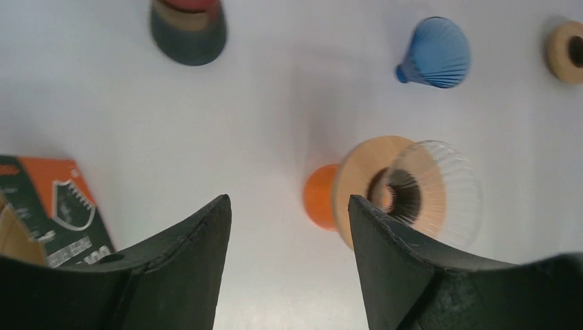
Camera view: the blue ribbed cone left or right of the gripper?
right

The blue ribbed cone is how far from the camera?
40.9 cm

